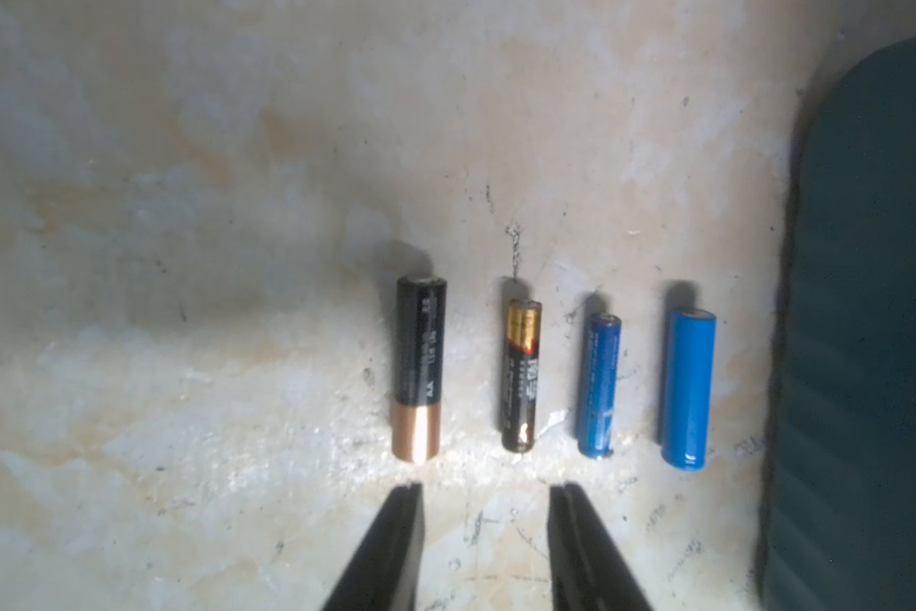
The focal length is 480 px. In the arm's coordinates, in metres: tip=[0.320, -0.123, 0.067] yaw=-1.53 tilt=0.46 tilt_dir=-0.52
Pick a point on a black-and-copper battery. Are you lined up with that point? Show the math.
Black-and-copper battery: pixel (418, 388)
Going straight down, the gripper lands at: (457, 397)
Gap right in the image ≈ -0.013 m
Gap up in the image ≈ 0.009 m
Image right, in the arm's axes = (cos(yaw), sin(yaw)) = (cos(-1.53), sin(-1.53)) = (0.041, -0.999)
Image up, in the arm's axes = (-sin(yaw), cos(yaw)) = (0.999, 0.041)
Move = gap right × image right + gap up × image up = -0.013 × (0.041, -0.999) + 0.009 × (0.999, 0.041) = (0.008, 0.013) m
Goal = tip + move = (0.320, -0.123) + (0.008, 0.013) = (0.328, -0.110) m
Distance to move = √(0.008² + 0.013²) = 0.015 m
Lined up (within 0.02 m)? 0.015 < 0.02, so yes
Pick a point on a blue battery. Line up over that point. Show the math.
Blue battery: pixel (693, 322)
Going straight down, the gripper lands at: (457, 397)
Gap right in the image ≈ 0.073 m
Gap up in the image ≈ 0.020 m
Image right, in the arm's axes = (cos(yaw), sin(yaw)) = (cos(-1.53), sin(-1.53)) = (0.041, -0.999)
Image up, in the arm's axes = (-sin(yaw), cos(yaw)) = (0.999, 0.041)
Move = gap right × image right + gap up × image up = 0.073 × (0.041, -0.999) + 0.020 × (0.999, 0.041) = (0.023, -0.072) m
Goal = tip + move = (0.320, -0.123) + (0.023, -0.072) = (0.343, -0.195) m
Distance to move = √(0.023² + (-0.072)²) = 0.076 m
Already lined up (within 0.02 m)? 0.076 ≥ 0.02, so no
